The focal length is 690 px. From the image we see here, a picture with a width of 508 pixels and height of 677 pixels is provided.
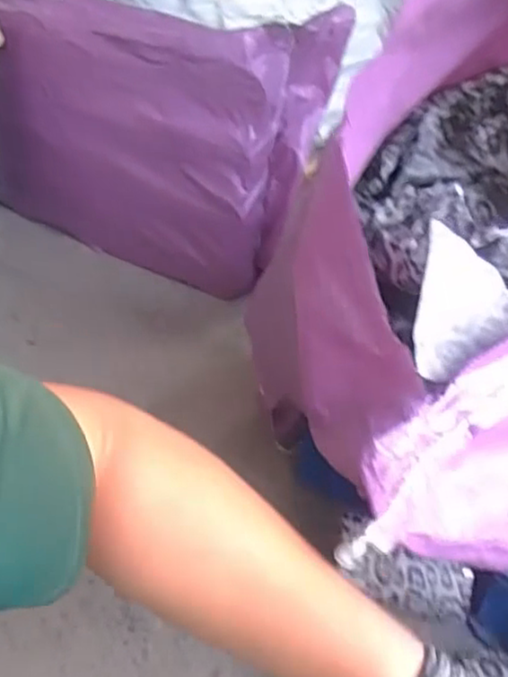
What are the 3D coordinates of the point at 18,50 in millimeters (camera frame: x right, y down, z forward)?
(-452, -553, 1286)

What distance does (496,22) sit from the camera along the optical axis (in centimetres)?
54.8

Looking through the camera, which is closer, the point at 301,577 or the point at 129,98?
the point at 301,577

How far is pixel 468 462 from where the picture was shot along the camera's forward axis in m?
0.480

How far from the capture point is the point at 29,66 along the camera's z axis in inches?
51.03

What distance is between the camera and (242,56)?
1.162 metres

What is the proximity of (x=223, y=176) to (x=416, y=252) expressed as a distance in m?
0.789

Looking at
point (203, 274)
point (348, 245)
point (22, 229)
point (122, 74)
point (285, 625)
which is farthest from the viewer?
point (22, 229)

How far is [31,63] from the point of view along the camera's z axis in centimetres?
130.2

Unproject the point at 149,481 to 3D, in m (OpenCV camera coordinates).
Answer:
(-0.062, 0.085, 0.411)

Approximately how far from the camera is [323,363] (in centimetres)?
53.3

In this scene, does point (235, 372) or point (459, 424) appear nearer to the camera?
point (459, 424)

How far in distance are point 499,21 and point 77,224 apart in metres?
1.184

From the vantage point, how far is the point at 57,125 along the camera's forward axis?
4.440 feet

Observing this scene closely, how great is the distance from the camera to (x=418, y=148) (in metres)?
0.668

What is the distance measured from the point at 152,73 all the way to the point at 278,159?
0.921 ft

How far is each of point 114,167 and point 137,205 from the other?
0.093 m

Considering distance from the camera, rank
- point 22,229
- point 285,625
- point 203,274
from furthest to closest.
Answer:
point 22,229, point 203,274, point 285,625

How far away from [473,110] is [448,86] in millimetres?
52

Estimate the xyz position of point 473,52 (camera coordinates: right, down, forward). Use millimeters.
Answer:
(190, -248, 594)

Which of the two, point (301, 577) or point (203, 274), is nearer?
point (301, 577)

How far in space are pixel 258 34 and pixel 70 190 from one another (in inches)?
21.47

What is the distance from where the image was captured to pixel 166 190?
1.388 metres
